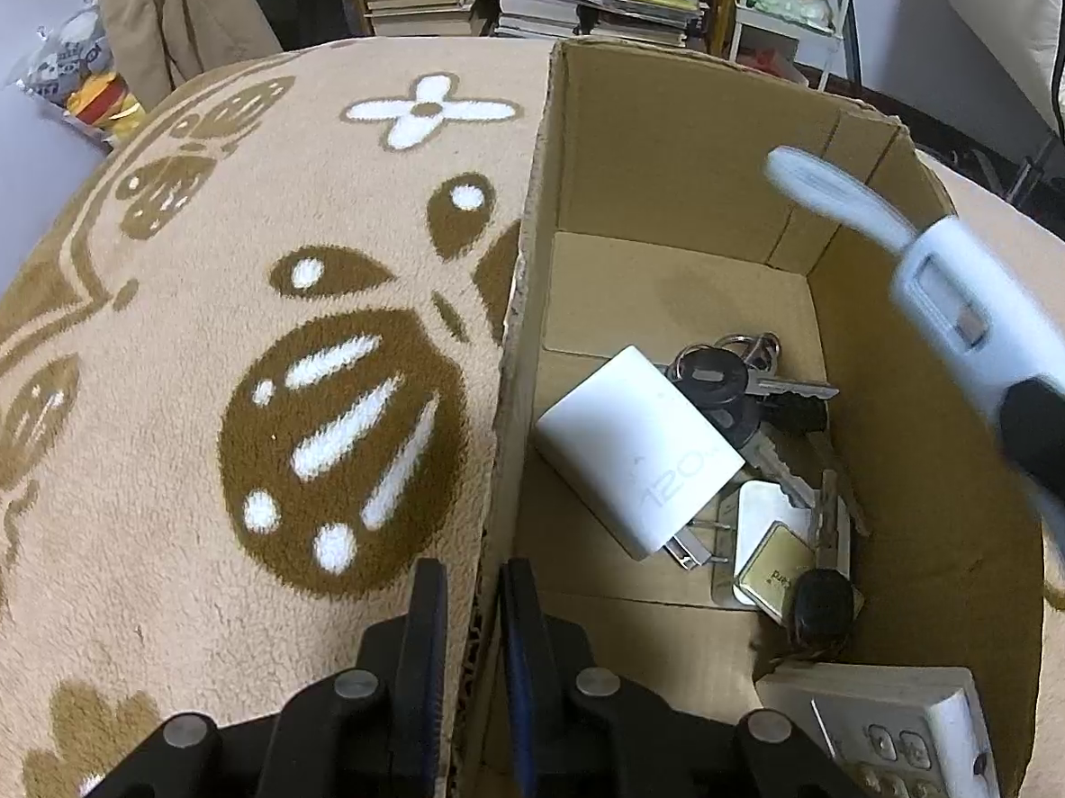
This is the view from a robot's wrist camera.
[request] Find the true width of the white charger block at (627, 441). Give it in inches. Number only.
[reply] 2.4
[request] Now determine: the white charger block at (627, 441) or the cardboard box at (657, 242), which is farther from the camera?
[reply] cardboard box
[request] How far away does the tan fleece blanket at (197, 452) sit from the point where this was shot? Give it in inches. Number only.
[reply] 8.8
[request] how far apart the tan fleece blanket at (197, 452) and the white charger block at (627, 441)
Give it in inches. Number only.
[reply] 7.0
